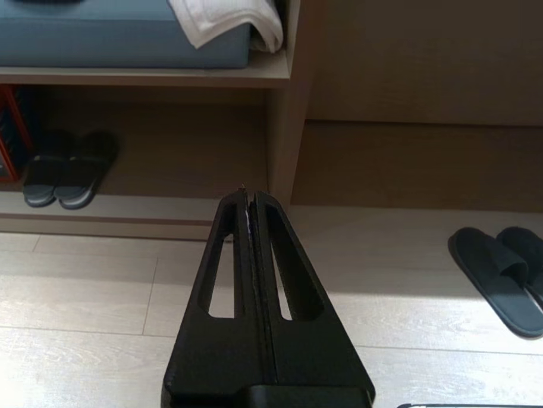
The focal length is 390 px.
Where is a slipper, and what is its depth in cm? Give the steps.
Location: (495, 268)
Edges: (483, 295), (525, 262)
Size in the image = √((525 − 483)² + (295 − 262)²) = 53 px
Physical size ≈ 11.0 cm
Depth = focal length × physical size ÷ size in the image = 390 × 11.0 ÷ 53 = 80.9 cm
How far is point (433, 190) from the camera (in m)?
1.056
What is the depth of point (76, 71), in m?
0.661
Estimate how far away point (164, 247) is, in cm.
93.9
